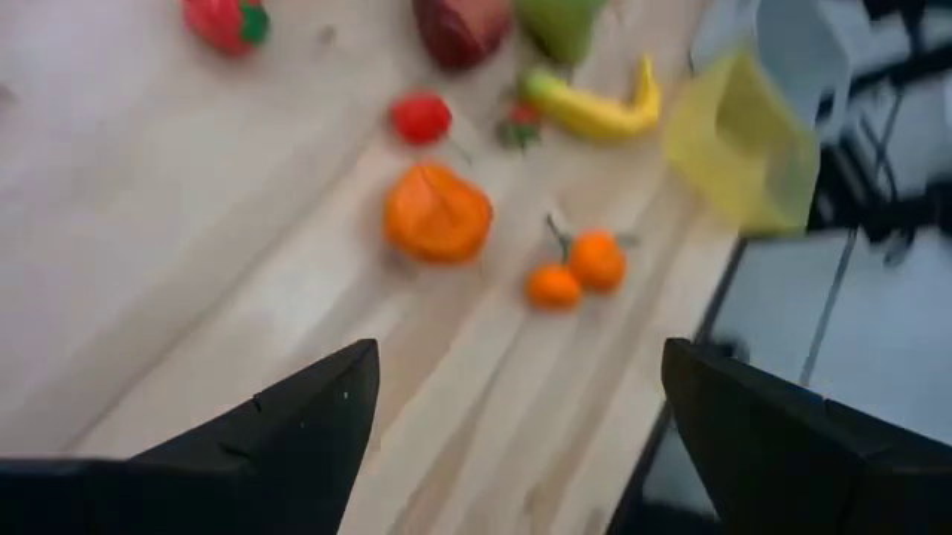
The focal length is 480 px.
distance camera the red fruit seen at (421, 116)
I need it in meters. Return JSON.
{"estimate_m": 0.336}
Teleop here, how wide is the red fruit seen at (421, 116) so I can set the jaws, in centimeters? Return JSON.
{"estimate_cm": 3.9}
